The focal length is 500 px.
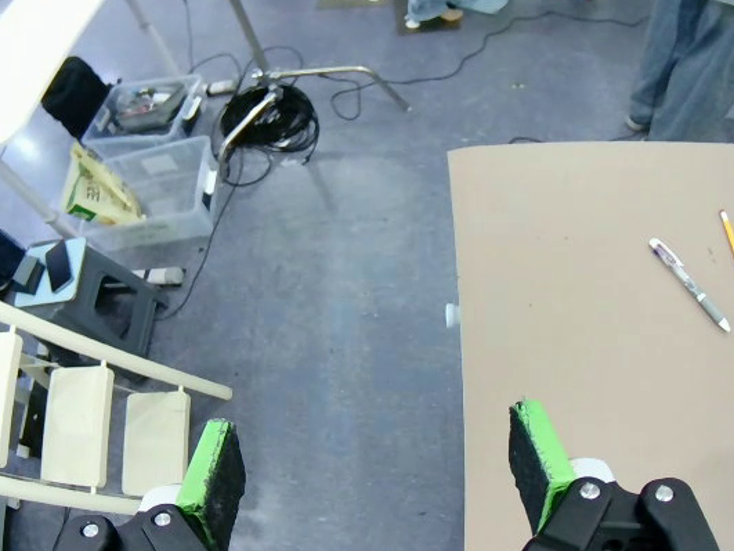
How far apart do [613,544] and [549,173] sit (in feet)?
1.845

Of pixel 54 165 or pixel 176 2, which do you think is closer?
pixel 54 165

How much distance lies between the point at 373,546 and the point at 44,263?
1216mm

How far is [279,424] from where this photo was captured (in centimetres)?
142.9

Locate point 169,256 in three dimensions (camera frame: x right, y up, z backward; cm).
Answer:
(-74.6, 7.3, -179.6)

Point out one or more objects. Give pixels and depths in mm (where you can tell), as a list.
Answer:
- cable coil (267, 119)
- slatted rack (64, 420): 1099 mm

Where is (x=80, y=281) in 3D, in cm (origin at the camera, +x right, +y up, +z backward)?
(-78.2, -1.4, -121.9)

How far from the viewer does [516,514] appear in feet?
1.409

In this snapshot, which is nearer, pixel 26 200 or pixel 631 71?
pixel 26 200

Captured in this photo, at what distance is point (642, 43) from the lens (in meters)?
1.832

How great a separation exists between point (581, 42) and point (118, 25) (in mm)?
2748

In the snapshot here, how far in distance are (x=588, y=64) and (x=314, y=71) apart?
3.694ft

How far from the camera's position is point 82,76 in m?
1.865

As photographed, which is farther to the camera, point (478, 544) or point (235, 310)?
point (235, 310)

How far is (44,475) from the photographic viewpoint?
1032 mm

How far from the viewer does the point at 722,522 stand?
376 mm

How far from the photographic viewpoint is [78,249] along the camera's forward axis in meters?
1.228

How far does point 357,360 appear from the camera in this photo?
58.06 inches
